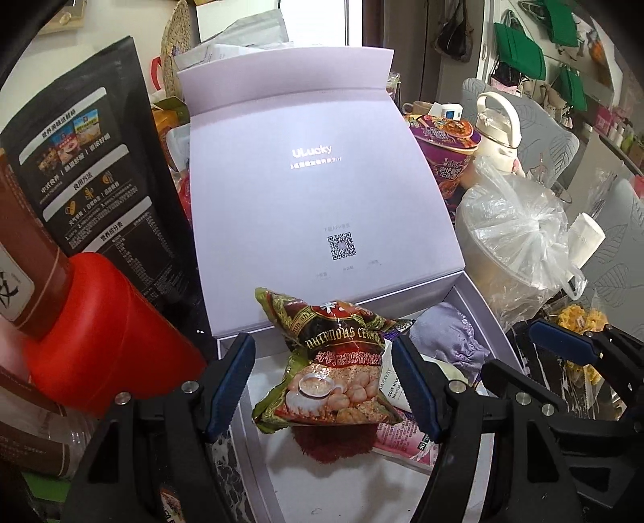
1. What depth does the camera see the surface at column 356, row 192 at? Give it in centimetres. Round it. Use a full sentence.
Relative to the camera, the surface at column 356, row 192 sits at a depth of 20 centimetres.
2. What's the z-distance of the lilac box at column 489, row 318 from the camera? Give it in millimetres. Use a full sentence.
From where the picture was taken, the lilac box at column 489, row 318 is about 177 millimetres away.
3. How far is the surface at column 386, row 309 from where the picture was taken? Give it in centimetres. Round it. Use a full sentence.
Looking through the camera, the surface at column 386, row 309 is about 21 centimetres away.
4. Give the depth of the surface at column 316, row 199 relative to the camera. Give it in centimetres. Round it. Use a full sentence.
In camera coordinates, the surface at column 316, row 199 has a depth of 19 centimetres.
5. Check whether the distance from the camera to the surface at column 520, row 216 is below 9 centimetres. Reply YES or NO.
NO
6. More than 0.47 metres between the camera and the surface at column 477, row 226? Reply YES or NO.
NO
